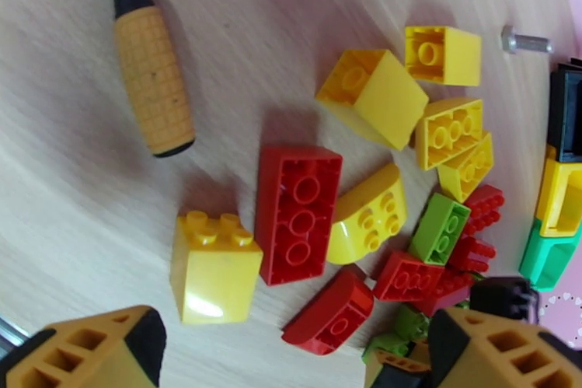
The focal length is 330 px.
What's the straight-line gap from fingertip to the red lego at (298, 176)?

2.6 inches from the fingertips.

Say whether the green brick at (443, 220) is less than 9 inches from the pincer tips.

Yes.

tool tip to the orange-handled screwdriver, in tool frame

The orange-handled screwdriver is 2.0 inches left, 2.7 inches up and 1.9 inches forward.

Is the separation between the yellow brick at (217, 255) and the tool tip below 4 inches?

Yes.

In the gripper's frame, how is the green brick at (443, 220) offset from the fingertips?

In the end effector's own frame, reaching the green brick at (443, 220) takes a move of 4.0 inches right, 1.6 inches down and 4.3 inches forward.

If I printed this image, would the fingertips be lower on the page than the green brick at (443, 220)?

Yes.

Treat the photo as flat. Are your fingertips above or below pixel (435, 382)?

In the photo, the fingertips are above pixel (435, 382).

